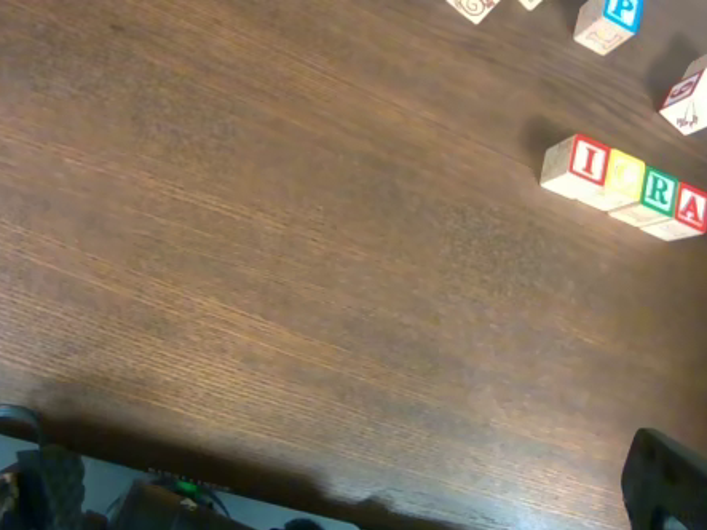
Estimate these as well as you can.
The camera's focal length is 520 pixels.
Input: If I stand where the camera is, which way do I move my hand to go from the red-edged block at (690, 222) to the plain wooden block at (572, 177), left or right? Format: JSON
Output: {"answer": "left"}
Input: Horizontally speaking, is the plain wooden block at (572, 177) between the red-edged block at (690, 222) and the right edge of the image? Format: JSON
Output: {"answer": "no"}
